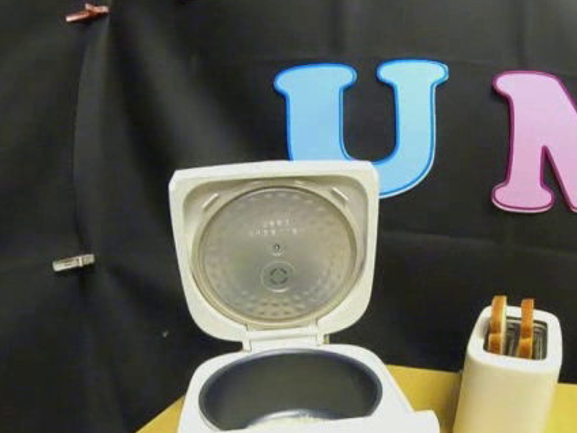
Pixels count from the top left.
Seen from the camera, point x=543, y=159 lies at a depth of 0.680 meters.
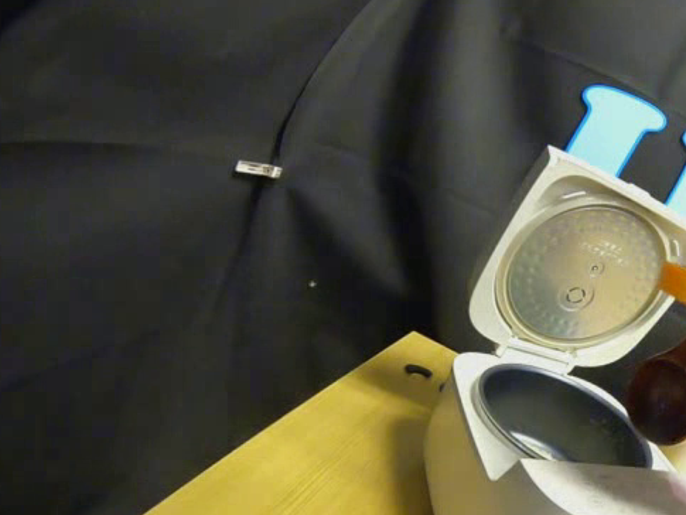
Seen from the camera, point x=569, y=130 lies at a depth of 0.735 meters.
